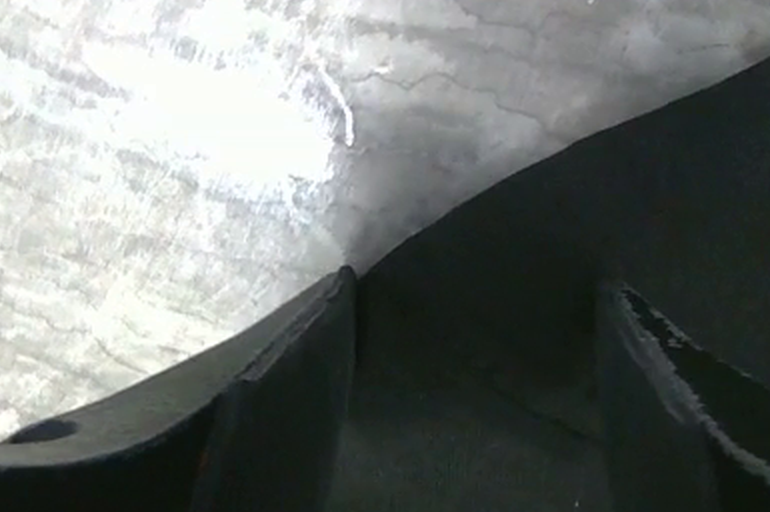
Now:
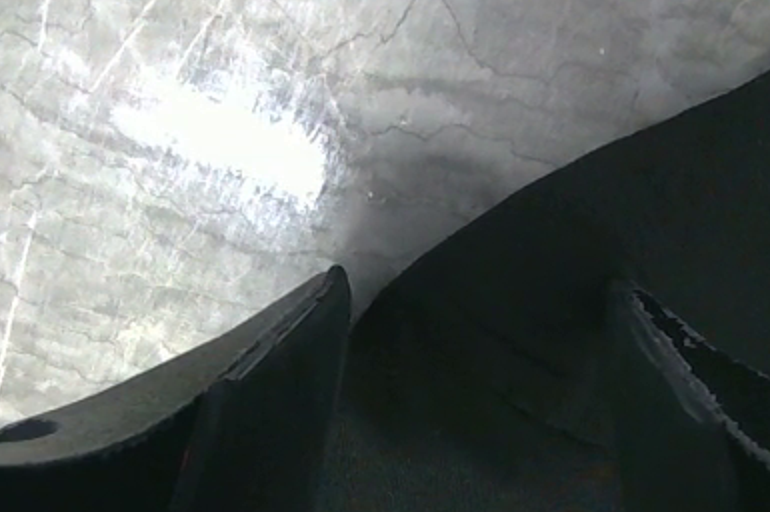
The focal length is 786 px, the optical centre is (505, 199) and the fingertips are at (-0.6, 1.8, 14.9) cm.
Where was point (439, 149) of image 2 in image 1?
[421, 98]
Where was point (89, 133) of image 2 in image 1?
[59, 71]
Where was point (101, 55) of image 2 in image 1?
out of view
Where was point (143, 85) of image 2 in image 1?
[116, 22]
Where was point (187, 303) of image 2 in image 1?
[158, 251]
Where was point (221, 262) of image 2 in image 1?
[194, 210]
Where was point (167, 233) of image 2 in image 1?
[138, 177]
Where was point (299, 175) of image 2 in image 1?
[276, 122]
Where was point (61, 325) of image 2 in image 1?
[28, 270]
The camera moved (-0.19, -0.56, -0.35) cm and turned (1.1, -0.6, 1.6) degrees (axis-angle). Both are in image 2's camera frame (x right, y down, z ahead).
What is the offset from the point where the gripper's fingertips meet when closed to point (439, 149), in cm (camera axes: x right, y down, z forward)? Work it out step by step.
In image 1: (421, 98)
Lens distortion: small
Without the rotation = (421, 98) rotated by (-1.1, 0.6, -1.6) degrees = (427, 116)
Disparity in y = 116 − 149 = -33 px
Pixels from centre = 116 − 199 = -83 px
Depth = (focal length × move down − pixels from centre × move ahead) ÷ disparity = (786 × (-0.56) − (-83) × (-0.35)) ÷ (-33) = (-440.16 − 29.05) ÷ (-33) = -469.21 ÷ (-33) = 14.2 cm
Right of the camera = (x − centre x) × depth ÷ focal length = (439 − 505) × 14.2 ÷ 786 = -1.2 cm
Down from the camera = (y − centre y) × depth ÷ focal length = (149 − 199) × 14.2 ÷ 786 = -0.9 cm
Offset = (right, down, depth) − fingertips = (-1.2, -0.9, 14.2) − (-0.6, 1.8, 14.9) = (-0.6, -2.7, -0.7) cm
Between the fingers? no
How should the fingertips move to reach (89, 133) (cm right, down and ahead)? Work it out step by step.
In image 1: (59, 71)
Lens distortion: small
Without the rotation = (59, 71) rotated by (-1.1, 0.6, -1.6) degrees = (68, 99)
Disparity in y = 99 − 133 = -34 px
Pixels from centre = 99 − 199 = -100 px
Depth = (focal length × move down − pixels from centre × move ahead) ÷ disparity = (786 × (-0.56) − (-100) × (-0.35)) ÷ (-34) = (-440.16 − 35) ÷ (-34) = -475.16 ÷ (-34) = 14.0 cm
Right of the camera = (x − centre x) × depth ÷ focal length = (89 − 505) × 14.0 ÷ 786 = -7.4 cm
Down from the camera = (y − centre y) × depth ÷ focal length = (133 − 199) × 14.0 ÷ 786 = -1.2 cm
Offset = (right, down, depth) − fingertips = (-7.4, -1.2, 14.0) − (-0.6, 1.8, 14.9) = (-6.8, -3.0, -0.9) cm
Between the fingers? no
